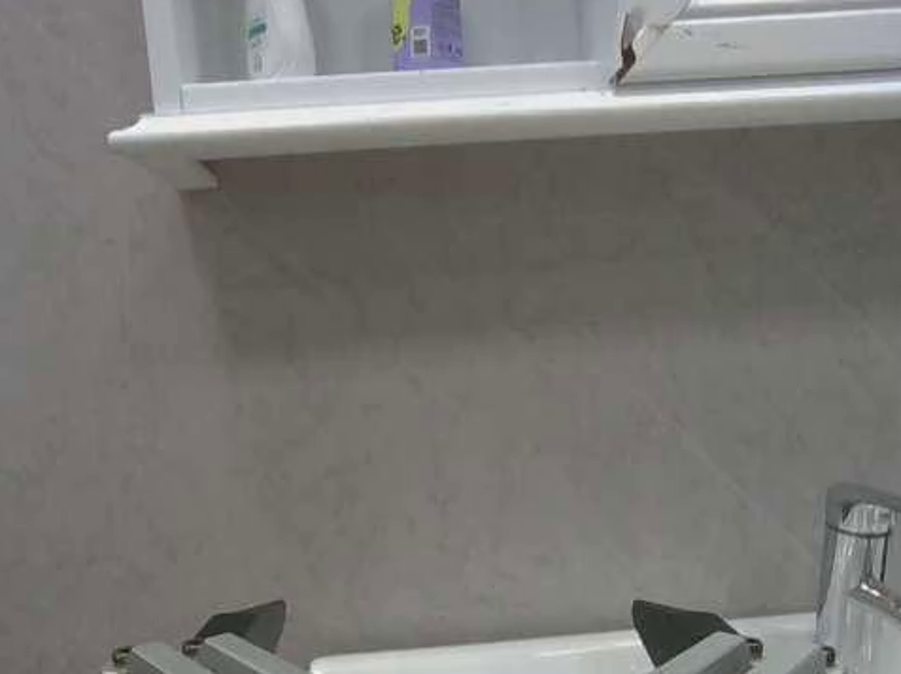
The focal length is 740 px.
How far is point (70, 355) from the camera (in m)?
0.565
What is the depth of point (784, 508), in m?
0.597
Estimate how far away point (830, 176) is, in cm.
55.4
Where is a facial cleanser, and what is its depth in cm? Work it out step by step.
Position in the image: (276, 29)
Endpoints: (246, 30), (310, 27)
Size in the image = sqrt((310 - 246)^2 + (30 - 27)^2) = 64 px
Physical size ≈ 4.0 cm
Depth = focal length * physical size / size in the image = 740 * 4.0 / 64 = 46.2 cm
